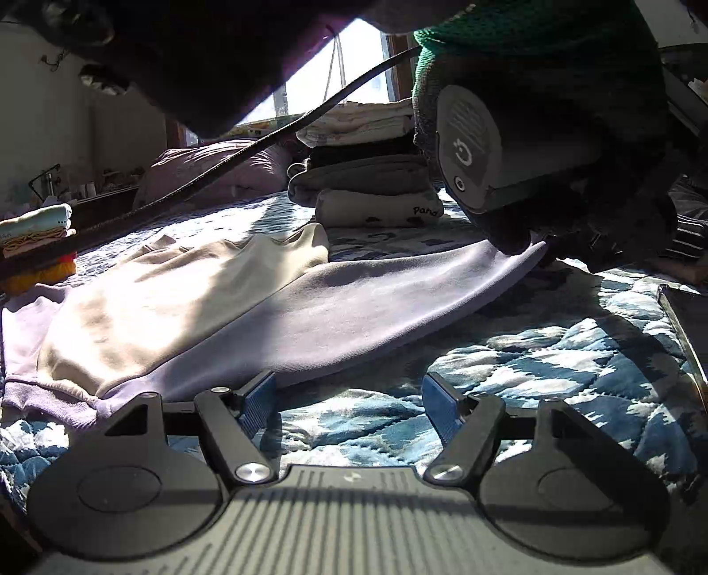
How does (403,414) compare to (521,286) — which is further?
(521,286)

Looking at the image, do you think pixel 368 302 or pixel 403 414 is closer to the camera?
pixel 403 414

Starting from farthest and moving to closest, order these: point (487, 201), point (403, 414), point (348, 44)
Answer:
1. point (348, 44)
2. point (403, 414)
3. point (487, 201)

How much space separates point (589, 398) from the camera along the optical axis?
11.7cm

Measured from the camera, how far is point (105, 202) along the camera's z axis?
135.0 cm

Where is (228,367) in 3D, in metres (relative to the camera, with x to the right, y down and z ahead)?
(-0.071, 0.041, 0.184)

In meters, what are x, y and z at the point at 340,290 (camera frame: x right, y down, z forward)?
(-0.007, -0.006, 0.261)

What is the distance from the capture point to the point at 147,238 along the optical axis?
2.677ft

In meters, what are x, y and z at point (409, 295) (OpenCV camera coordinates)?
(0.045, -0.002, 0.242)

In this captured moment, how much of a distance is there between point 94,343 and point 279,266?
0.203 meters

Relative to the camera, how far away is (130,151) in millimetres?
1721

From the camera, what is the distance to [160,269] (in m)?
0.362

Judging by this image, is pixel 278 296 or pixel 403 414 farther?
pixel 278 296

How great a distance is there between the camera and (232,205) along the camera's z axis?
1.194m

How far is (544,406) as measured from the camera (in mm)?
81

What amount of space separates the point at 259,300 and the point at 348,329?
9.1cm

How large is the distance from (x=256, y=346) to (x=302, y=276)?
0.089m

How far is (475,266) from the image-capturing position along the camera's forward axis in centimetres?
25.6

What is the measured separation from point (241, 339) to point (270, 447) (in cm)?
9.8

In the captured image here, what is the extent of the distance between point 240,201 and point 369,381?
48.55 inches

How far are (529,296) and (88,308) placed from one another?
0.417m

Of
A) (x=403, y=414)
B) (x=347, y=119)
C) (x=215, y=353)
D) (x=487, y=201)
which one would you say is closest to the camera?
(x=487, y=201)

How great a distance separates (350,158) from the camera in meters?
0.517
